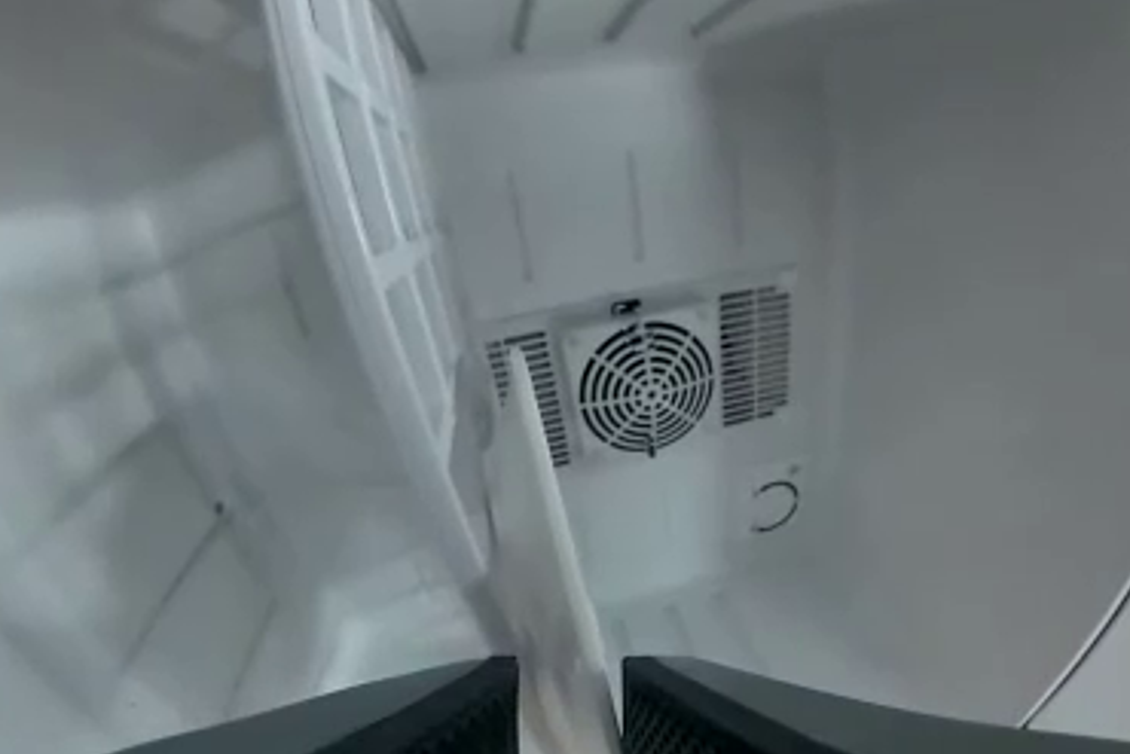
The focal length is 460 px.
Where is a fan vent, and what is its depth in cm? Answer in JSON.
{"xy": [645, 383], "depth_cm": 26.1}
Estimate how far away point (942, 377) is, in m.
0.196
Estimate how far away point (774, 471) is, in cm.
31.4
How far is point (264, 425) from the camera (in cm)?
24.0
